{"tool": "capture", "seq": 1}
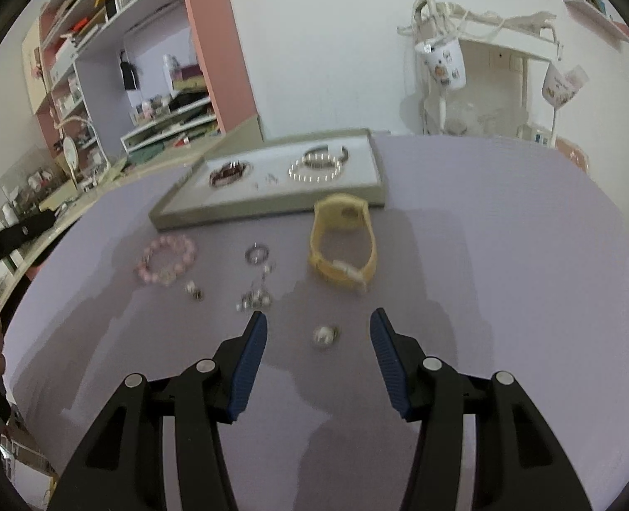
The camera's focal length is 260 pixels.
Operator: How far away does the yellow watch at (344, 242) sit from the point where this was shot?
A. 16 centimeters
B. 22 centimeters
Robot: B
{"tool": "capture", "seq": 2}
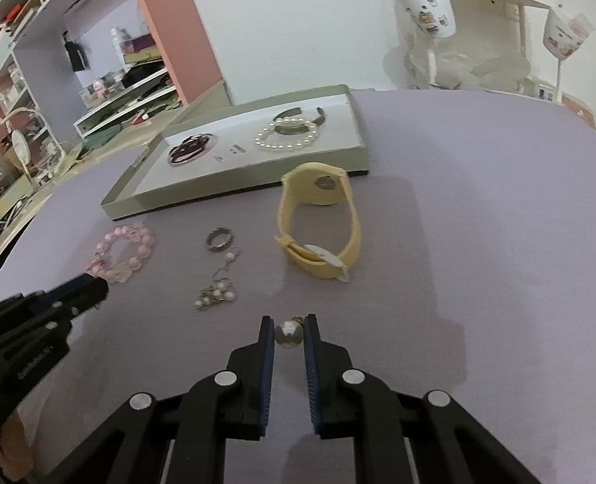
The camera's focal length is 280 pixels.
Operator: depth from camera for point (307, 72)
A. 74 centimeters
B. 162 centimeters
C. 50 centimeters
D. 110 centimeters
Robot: A
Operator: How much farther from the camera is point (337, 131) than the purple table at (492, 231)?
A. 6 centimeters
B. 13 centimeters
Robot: B
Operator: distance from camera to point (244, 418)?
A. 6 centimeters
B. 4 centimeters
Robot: A
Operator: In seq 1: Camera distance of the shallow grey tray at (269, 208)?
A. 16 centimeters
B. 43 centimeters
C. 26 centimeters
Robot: C
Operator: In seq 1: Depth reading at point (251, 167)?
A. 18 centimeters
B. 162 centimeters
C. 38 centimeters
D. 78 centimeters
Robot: C
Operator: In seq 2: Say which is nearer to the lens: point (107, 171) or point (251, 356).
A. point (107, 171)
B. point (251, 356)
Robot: B
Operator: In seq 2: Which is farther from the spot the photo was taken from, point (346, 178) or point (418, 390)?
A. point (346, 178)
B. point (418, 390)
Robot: A
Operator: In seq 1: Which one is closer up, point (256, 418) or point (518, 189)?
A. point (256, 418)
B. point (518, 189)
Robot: A
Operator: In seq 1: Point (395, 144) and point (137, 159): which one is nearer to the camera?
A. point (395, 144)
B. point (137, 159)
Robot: A
